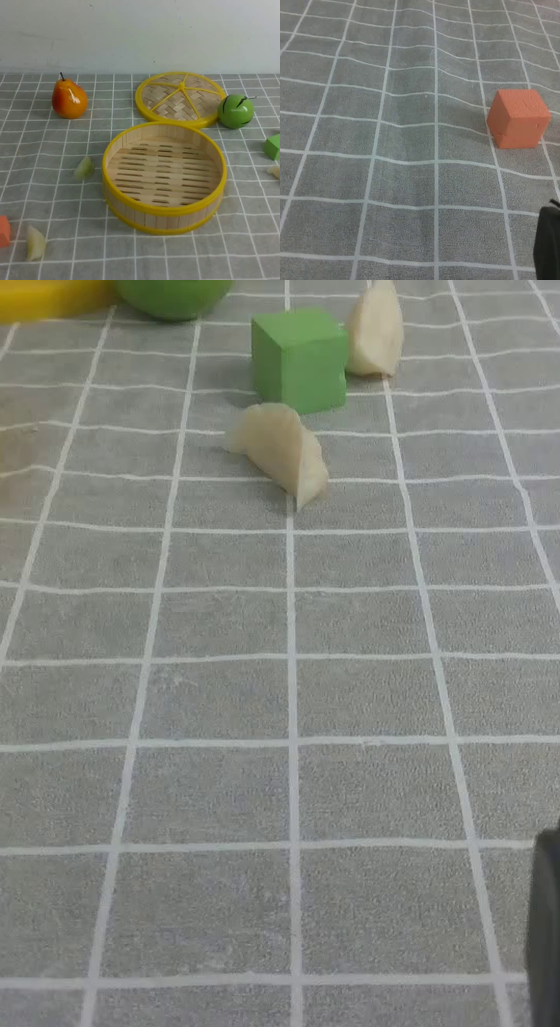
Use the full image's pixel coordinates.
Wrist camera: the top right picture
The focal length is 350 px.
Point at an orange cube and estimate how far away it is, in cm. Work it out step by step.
Location: (517, 123)
Edges: (487, 119), (550, 119)
Size in the image = 550 - 487 = 63 px
True size ~ 5.2 cm
Distance = focal length * true size / size in the image = 350 * 5.2 / 63 = 28.9 cm
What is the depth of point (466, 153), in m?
0.28
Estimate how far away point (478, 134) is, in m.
0.29
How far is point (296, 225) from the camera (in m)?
0.21
